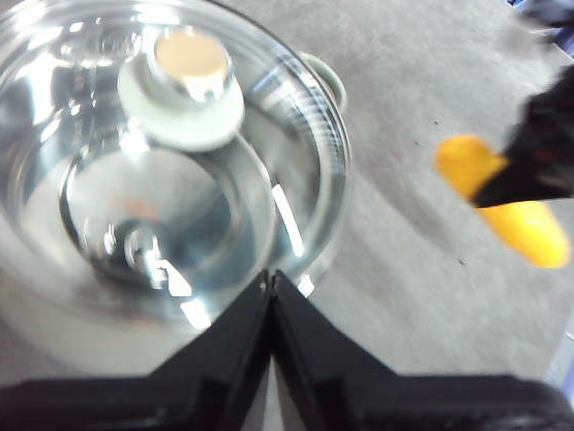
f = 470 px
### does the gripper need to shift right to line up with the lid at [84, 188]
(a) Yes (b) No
b

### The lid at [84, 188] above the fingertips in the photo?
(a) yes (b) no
a

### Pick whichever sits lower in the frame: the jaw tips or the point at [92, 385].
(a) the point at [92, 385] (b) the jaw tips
a

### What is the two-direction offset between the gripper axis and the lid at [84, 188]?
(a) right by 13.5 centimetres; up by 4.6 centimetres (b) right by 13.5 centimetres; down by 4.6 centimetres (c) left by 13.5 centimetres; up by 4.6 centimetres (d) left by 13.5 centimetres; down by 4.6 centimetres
d

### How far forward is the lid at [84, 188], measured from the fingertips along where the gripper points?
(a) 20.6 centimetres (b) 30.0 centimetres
a

